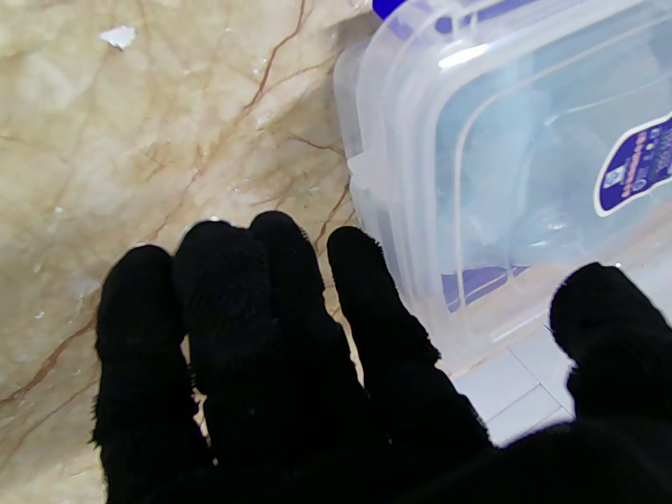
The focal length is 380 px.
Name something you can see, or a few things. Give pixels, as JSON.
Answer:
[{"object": "crate", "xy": [432, 211]}]

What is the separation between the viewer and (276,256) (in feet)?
0.337

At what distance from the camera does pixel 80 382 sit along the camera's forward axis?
0.190 m

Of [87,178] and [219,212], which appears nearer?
[87,178]

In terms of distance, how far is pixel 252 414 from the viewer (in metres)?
0.075

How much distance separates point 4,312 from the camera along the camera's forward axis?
0.508 feet

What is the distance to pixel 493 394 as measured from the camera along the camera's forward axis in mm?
383

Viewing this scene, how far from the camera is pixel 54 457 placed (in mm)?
214

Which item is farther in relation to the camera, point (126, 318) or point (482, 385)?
point (482, 385)

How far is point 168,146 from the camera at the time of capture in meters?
0.142

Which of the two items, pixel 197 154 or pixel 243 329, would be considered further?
pixel 197 154

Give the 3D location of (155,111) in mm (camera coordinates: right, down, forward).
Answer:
(-63, -49, 134)

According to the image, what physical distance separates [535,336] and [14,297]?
1.415 feet

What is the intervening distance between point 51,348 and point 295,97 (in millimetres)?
153

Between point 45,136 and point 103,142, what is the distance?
0.054ft

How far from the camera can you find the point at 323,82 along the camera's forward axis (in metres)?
0.151

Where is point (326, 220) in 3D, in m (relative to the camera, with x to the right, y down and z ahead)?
(-0.005, -0.016, 0.193)

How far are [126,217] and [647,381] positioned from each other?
16.7 cm
